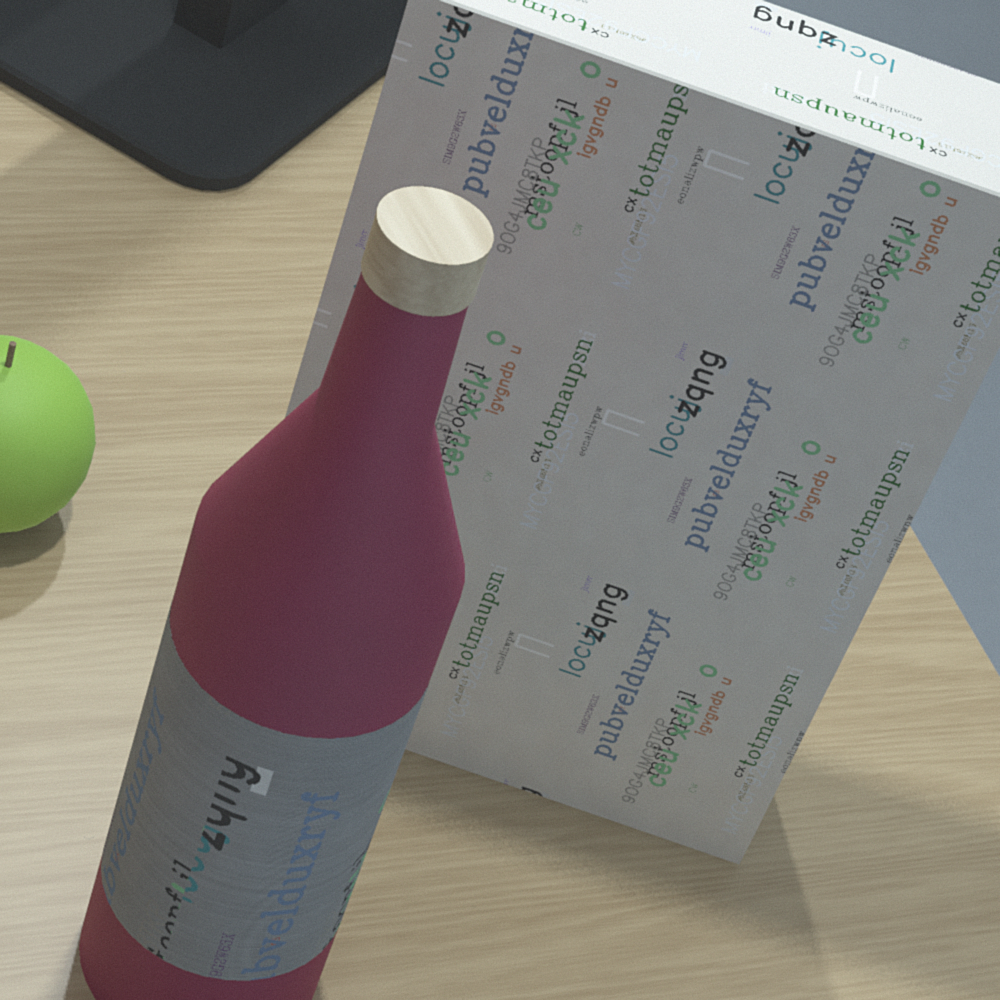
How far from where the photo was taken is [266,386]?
1139mm

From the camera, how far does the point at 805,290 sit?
86.6cm

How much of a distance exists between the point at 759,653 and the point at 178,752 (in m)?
0.218

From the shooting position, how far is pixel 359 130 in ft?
4.181

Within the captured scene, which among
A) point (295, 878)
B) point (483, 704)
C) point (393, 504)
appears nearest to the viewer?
point (393, 504)

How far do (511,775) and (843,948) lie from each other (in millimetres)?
127

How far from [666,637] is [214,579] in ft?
0.715

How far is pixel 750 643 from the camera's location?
0.958m

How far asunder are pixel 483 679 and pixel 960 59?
2.045 metres

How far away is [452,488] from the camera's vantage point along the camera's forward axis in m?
0.942

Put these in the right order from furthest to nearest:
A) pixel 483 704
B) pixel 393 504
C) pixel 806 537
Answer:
pixel 483 704
pixel 806 537
pixel 393 504

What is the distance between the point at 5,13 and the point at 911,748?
0.493m

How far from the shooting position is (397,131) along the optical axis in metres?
0.860

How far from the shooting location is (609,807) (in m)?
1.019

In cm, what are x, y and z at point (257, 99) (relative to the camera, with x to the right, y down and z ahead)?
(-10.3, -16.9, 125.4)

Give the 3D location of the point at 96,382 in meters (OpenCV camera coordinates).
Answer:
(-0.152, -0.044, 1.115)

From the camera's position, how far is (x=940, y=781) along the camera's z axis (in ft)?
3.547

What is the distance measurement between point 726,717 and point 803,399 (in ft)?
0.449

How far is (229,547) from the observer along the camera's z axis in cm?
78.8

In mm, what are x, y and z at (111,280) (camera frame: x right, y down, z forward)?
(-152, -86, 1159)

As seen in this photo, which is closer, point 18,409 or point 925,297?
point 925,297

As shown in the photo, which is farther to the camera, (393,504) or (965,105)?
(965,105)
